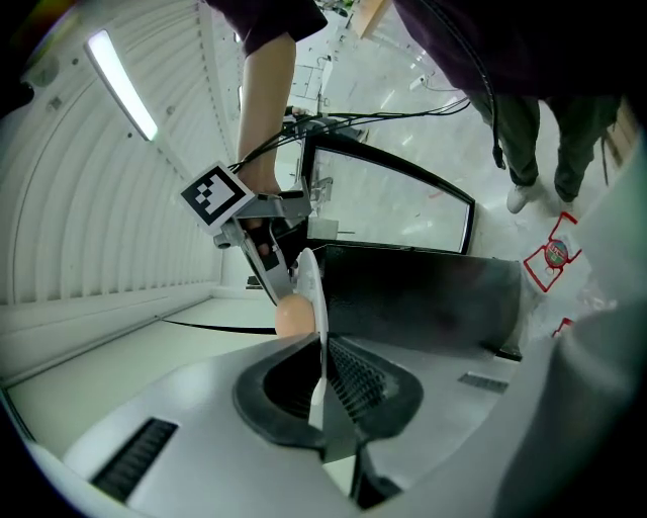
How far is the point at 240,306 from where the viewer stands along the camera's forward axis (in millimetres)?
2553

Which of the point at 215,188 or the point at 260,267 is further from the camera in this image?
the point at 260,267

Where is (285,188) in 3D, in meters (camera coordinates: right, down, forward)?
(-1.264, -2.340, 4.794)

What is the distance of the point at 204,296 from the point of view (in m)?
2.657

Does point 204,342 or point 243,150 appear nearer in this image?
point 243,150

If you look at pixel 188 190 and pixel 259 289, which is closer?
pixel 188 190

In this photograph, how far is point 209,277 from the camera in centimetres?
354.0

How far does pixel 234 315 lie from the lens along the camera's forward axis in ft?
6.465

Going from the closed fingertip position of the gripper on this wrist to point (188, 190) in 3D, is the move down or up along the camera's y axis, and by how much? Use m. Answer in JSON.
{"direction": "up", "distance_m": 0.121}

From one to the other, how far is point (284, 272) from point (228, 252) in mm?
4808

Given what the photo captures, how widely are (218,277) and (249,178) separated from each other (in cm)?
469.1

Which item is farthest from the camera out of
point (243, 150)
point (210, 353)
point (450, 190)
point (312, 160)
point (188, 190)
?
point (210, 353)

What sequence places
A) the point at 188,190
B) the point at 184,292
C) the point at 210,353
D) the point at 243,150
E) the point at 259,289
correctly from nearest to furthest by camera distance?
the point at 188,190
the point at 243,150
the point at 210,353
the point at 184,292
the point at 259,289

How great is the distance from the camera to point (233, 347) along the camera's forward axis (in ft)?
3.599

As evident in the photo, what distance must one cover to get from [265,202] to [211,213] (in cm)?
5.9

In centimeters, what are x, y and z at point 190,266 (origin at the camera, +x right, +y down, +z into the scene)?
(-278.3, 17.6, 261.3)

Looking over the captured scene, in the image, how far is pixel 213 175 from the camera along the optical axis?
5.01 inches

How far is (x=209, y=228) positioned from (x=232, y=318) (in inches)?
87.45

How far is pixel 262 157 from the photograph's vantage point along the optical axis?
0.168 meters

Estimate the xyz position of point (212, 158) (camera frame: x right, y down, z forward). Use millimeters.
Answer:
(-2850, -2585, 3014)

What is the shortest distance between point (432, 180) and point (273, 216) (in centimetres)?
76.5

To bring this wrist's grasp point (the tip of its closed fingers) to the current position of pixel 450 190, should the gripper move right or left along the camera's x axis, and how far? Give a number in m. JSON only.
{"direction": "right", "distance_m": 0.657}

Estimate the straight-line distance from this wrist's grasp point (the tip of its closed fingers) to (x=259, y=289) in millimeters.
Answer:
3663

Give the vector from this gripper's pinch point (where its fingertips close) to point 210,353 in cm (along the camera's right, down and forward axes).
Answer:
(-88.5, 69.2, 80.7)

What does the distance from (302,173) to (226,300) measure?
130.15 inches

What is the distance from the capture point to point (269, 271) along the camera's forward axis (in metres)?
0.177

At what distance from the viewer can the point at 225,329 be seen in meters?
1.489
